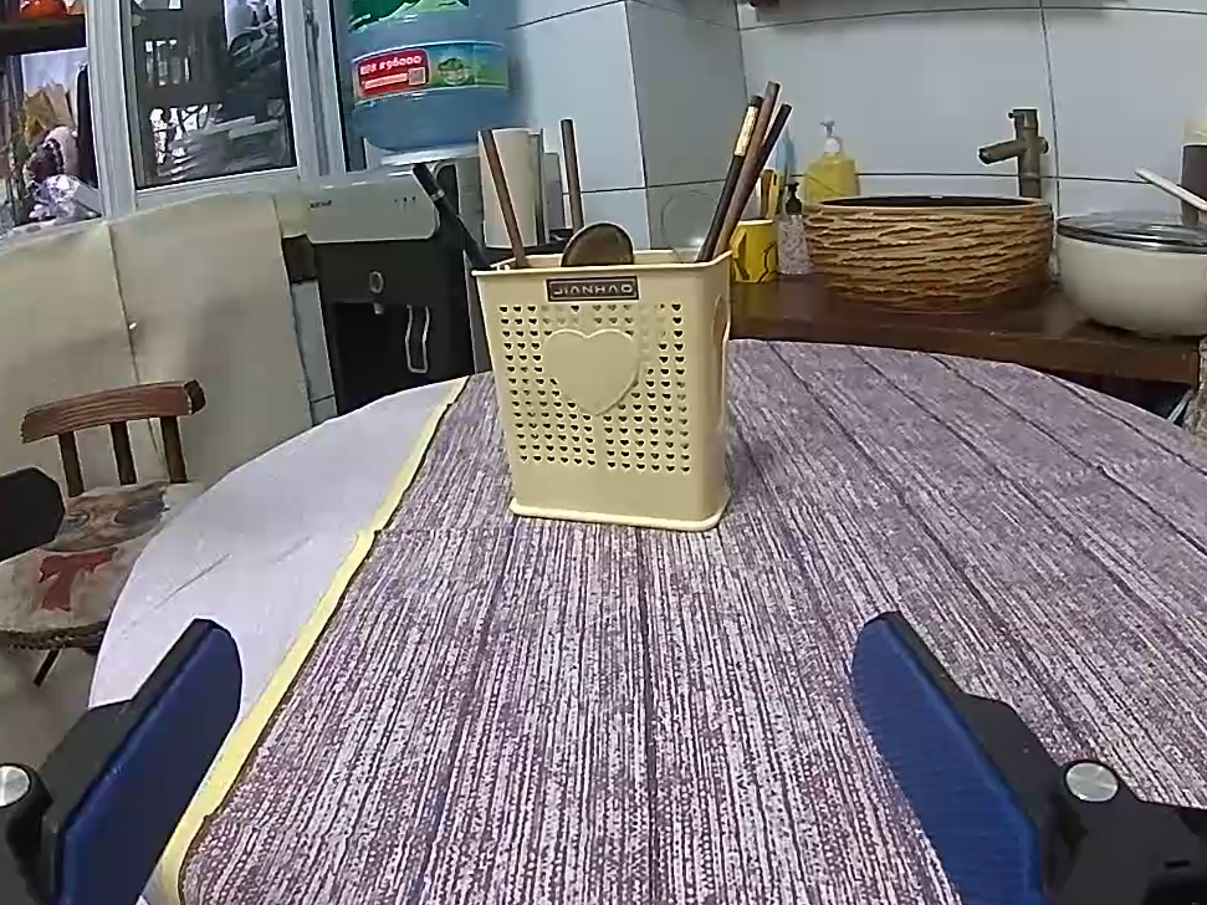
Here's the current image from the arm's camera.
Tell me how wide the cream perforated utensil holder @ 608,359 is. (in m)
About 0.133 metres.
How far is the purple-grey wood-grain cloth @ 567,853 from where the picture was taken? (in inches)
About 8.6 inches.
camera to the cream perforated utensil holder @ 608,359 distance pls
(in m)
About 0.422 metres.
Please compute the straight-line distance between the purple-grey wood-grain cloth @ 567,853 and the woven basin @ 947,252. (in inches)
About 34.2 inches.
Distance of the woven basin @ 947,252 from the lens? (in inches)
About 33.3 inches.
